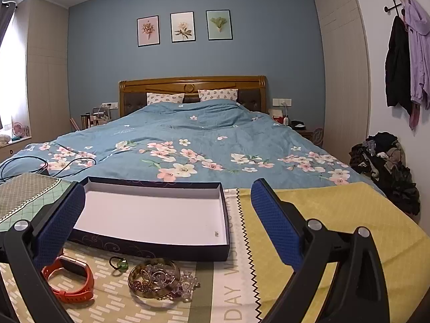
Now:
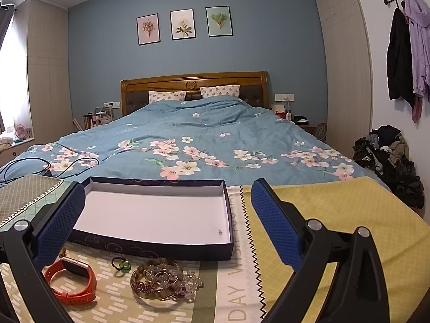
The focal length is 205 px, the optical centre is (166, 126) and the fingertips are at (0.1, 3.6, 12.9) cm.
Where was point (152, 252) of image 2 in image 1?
[150, 252]
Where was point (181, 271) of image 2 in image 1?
[178, 271]
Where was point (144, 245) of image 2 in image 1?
[142, 244]
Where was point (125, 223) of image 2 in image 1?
[123, 223]
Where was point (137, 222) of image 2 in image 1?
[135, 222]
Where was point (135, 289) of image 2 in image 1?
[132, 288]
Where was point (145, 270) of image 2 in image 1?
[142, 270]
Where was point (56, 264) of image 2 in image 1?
[55, 263]
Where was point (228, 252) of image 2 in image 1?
[224, 253]
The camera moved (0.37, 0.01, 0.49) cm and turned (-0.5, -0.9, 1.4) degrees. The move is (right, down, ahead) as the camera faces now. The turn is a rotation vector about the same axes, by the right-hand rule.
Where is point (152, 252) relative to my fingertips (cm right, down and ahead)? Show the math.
In image 1: (150, 252)
Lens distortion: too large to triangulate
Estimated depth: about 23.3 cm
Right of the camera: about -1.8 cm
Down from the camera: about 16.6 cm
From the fingertips = (right, down, depth) - fingertips = (-1.8, 16.6, 23.3) - (0.1, 3.6, 12.9) = (-1.9, 13.0, 10.4) cm
If I closed now, would that point be between the fingertips? no
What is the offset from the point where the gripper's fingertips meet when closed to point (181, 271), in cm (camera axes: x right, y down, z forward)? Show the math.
In image 1: (178, 271)
Lens distortion: too large to triangulate
Estimated depth: about 19.7 cm
Right of the camera: about 1.7 cm
Down from the camera: about 17.0 cm
From the fingertips = (right, down, depth) - fingertips = (1.7, 17.0, 19.7) - (0.1, 3.6, 12.9) = (1.6, 13.4, 6.8) cm
If I closed now, would that point be between the fingertips? no
